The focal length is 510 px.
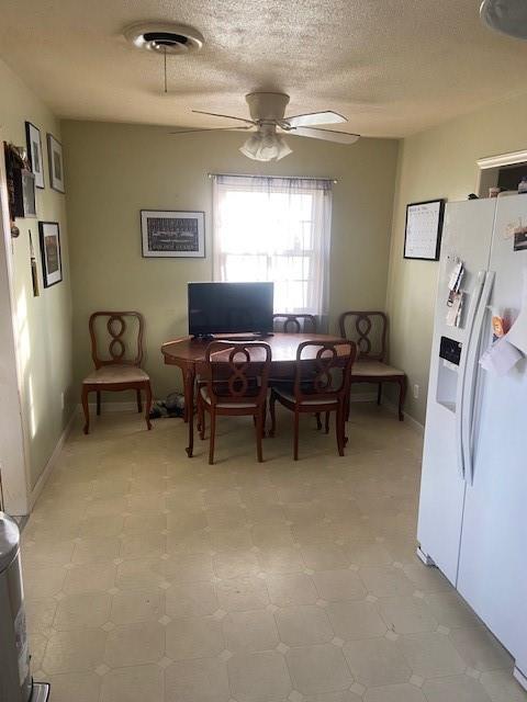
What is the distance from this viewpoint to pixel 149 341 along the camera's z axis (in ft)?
15.1

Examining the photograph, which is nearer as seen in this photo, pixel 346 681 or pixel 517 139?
pixel 346 681

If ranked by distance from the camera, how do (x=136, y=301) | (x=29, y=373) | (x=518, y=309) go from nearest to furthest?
(x=518, y=309), (x=29, y=373), (x=136, y=301)

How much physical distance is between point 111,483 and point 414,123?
135 inches

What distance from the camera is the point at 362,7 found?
1.90 metres

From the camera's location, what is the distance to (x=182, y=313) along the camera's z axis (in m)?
4.62

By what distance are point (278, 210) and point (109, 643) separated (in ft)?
11.6

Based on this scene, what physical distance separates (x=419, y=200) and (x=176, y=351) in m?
2.41

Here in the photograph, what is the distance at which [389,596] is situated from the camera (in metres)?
2.30

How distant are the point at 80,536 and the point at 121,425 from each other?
1648mm

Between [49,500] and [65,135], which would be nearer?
[49,500]

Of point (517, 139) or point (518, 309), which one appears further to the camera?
point (517, 139)

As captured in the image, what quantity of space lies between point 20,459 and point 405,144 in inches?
156

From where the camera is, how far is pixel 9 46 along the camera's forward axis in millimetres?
2389

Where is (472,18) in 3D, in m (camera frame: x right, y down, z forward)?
(0.81, -1.29, 1.98)

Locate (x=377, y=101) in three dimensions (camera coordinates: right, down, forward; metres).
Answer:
(0.73, -1.60, 3.26)

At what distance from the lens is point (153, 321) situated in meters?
4.57

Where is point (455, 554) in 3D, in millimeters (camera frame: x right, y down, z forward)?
(848, 901, 2256)

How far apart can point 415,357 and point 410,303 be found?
0.48m

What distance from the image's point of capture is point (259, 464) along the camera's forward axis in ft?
11.9

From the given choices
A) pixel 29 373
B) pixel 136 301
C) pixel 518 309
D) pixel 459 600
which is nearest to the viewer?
pixel 518 309

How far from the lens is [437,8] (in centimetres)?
190

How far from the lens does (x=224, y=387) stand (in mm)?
3770
